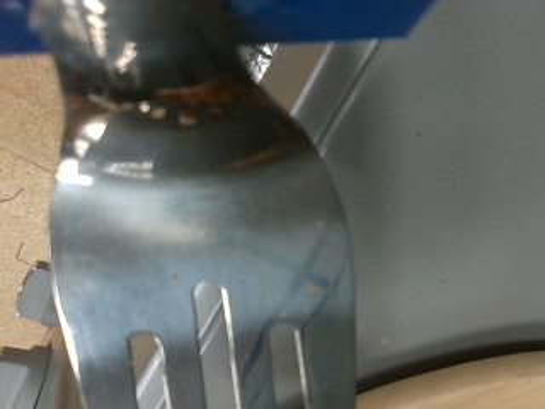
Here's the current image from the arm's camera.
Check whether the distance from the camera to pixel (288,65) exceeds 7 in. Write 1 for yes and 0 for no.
0
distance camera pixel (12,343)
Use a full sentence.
Measured from the camera, pixel (12,343) is 0.449 m away.
